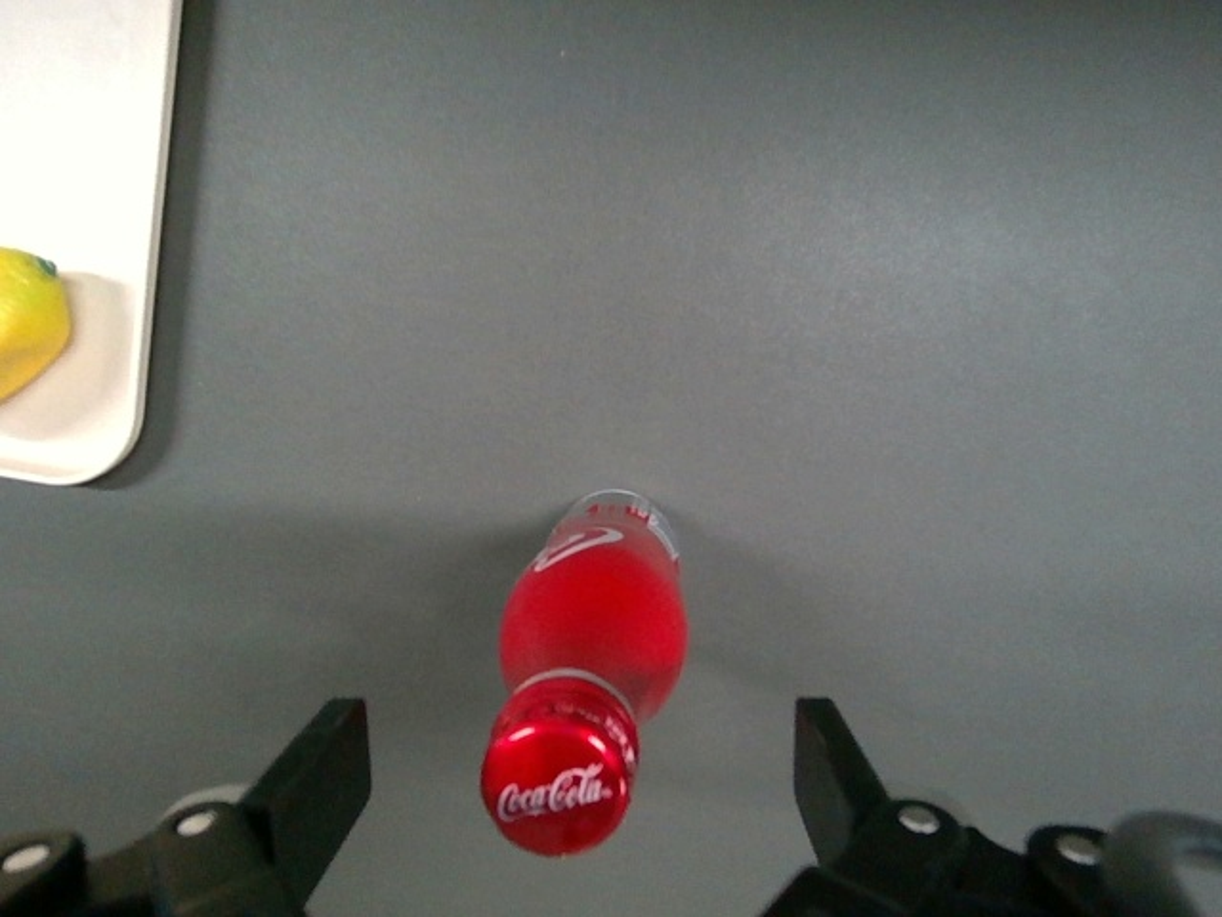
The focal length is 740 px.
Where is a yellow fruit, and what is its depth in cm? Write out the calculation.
Position in the image: (35, 323)
Edges: (35, 256), (35, 377)
Size in pixels = 377 - 256 = 121 px
Physical size ≈ 4.7 cm
Depth = focal length × physical size / size in pixels = 740 × 4.7 / 121 = 28.7 cm
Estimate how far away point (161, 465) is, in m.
0.31
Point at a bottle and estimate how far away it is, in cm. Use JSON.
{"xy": [596, 625], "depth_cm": 16.9}
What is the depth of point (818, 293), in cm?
29.6
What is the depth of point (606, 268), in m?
0.30
